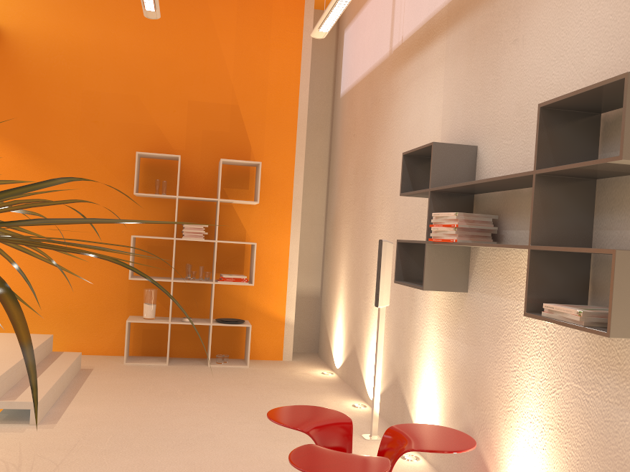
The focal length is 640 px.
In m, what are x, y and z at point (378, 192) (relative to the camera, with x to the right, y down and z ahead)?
(0.51, -0.35, 5.17)

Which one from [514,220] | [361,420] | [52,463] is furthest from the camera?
[361,420]

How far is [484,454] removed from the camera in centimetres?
313

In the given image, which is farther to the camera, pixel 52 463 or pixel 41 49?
pixel 41 49

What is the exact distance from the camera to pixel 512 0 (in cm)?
317

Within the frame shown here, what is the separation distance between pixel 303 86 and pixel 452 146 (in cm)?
350

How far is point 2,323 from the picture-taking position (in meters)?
6.06

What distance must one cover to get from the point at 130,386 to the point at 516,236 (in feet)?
11.3

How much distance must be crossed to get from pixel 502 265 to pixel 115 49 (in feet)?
15.5

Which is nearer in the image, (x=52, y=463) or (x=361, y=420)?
(x=52, y=463)

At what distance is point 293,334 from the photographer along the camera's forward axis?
6631 millimetres

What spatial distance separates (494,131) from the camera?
3262mm

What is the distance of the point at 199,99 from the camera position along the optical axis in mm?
6418

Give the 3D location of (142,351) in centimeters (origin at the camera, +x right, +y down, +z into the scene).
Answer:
(-173, 116, 633)

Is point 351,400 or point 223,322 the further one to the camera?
point 223,322

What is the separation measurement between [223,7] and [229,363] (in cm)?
358

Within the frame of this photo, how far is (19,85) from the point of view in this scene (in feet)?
20.0

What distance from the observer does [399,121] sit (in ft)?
15.6

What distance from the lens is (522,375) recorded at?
112 inches

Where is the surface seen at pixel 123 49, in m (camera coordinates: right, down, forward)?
(-1.89, -1.84, 6.27)

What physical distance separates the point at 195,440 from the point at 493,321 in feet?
6.49

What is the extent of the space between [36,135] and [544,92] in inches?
195

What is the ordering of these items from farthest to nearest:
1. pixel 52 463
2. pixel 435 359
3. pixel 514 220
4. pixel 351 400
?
pixel 351 400
pixel 435 359
pixel 52 463
pixel 514 220
